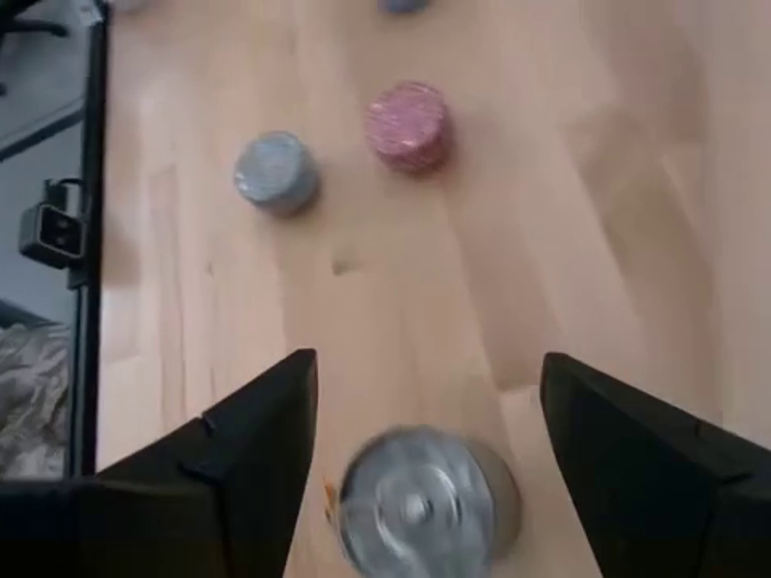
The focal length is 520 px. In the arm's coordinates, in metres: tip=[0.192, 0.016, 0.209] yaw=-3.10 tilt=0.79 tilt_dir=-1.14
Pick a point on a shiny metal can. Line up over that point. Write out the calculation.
Shiny metal can: at (429, 503)
Spot straight below the gripper: (544, 443)
Gap right in the image ~ -0.043 m
Gap up in the image ~ -0.030 m
Image right, in the arm's axes = (cos(yaw), sin(yaw)) = (cos(-3.10), sin(-3.10)) = (-0.999, -0.042)
Image up, in the arm's axes = (-sin(yaw), cos(yaw)) = (0.042, -0.999)
Move = gap right * image right + gap up * image up = -0.043 * (-0.999, -0.042) + (-0.030) * (0.042, -0.999) = (0.042, 0.032) m
Goal = tip + move = (0.192, 0.016) + (0.042, 0.032) = (0.234, 0.048) m
Length of the move = sqrt(0.042**2 + 0.032**2) = 0.053 m
Lined up before the move (within 0.02 m)? 0.053 >= 0.02, so no
